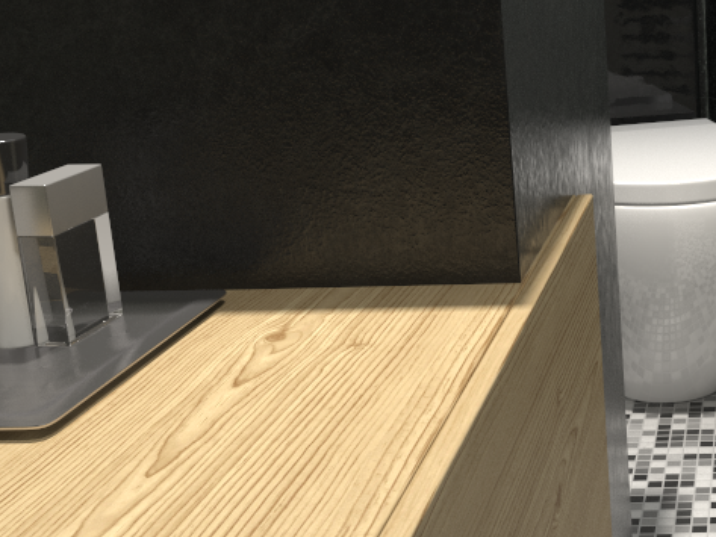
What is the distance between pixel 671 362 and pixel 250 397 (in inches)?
70.8

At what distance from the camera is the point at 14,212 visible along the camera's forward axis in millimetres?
1176

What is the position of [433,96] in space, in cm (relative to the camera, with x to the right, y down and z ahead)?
(7, -16, 122)

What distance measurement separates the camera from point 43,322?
653 centimetres

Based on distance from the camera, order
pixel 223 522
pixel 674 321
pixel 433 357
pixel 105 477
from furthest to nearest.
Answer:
pixel 674 321
pixel 433 357
pixel 105 477
pixel 223 522

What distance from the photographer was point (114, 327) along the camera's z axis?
4.06ft

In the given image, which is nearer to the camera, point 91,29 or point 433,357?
point 433,357

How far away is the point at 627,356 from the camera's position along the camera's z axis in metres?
2.71

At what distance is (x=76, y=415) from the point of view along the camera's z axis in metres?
1.04

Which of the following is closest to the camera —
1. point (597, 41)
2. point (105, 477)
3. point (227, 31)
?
point (105, 477)

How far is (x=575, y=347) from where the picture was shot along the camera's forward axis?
141 centimetres

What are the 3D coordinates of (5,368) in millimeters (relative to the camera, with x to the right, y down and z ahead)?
(-266, 77, 1159)

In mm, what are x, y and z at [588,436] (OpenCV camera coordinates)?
(253, 191, 1491)

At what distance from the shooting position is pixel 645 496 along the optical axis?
7.88ft

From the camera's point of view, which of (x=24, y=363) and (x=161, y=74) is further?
(x=161, y=74)

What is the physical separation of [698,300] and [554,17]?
123 centimetres

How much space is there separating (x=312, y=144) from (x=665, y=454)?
5.00 feet

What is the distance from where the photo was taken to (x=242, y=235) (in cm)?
130

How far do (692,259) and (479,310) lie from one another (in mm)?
1431

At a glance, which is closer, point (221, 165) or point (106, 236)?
point (221, 165)

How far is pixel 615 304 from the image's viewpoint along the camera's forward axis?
1.98 m

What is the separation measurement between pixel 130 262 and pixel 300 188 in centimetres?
18

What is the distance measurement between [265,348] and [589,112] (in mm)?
754
